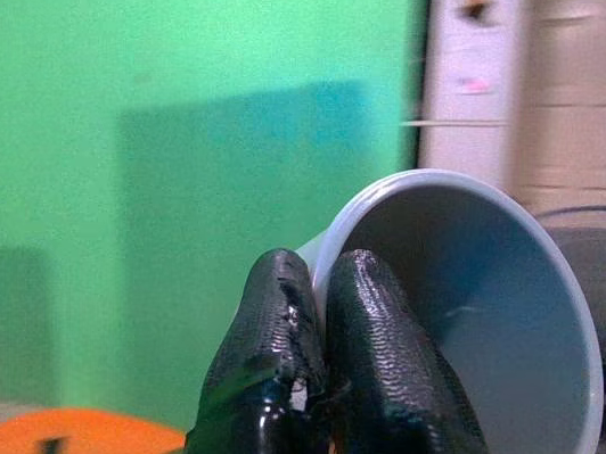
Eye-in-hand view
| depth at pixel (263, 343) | 6.3 centimetres |
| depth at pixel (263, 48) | 37.4 centimetres |
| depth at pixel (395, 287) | 7.7 centimetres |
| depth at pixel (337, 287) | 8.0 centimetres |
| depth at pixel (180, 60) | 39.5 centimetres |
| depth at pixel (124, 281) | 42.4 centimetres |
